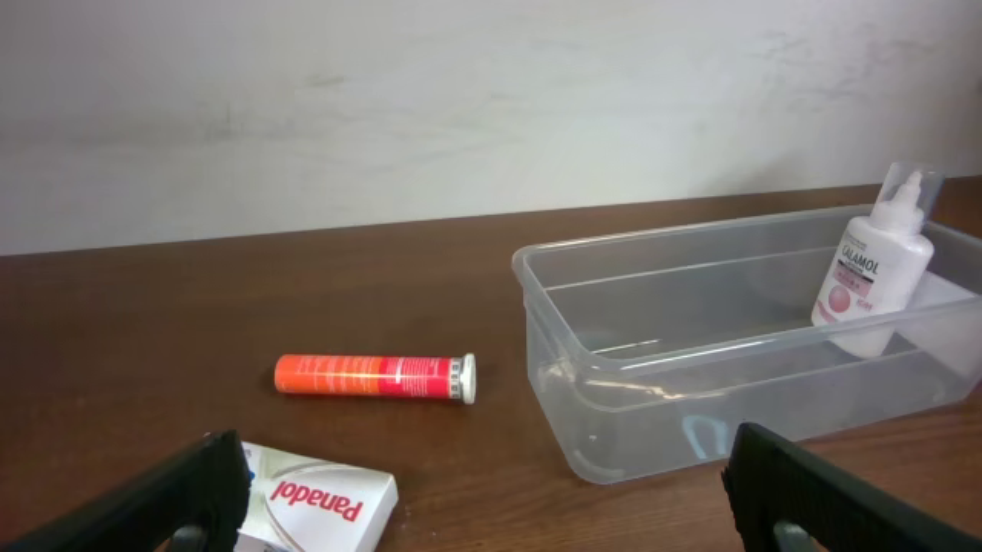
distance gripper fingertips→the white spray bottle? Reply in plain English.
About 389 mm straight-line.
Along the approach vector, what's the offset from the TCP to the box @ (717, 354)? Reply in plain English.
Roughly 134 mm ahead of the tips.
If the gripper were to line up with the box @ (717, 354), would it shift left or right? Reply in plain English.
That's right.
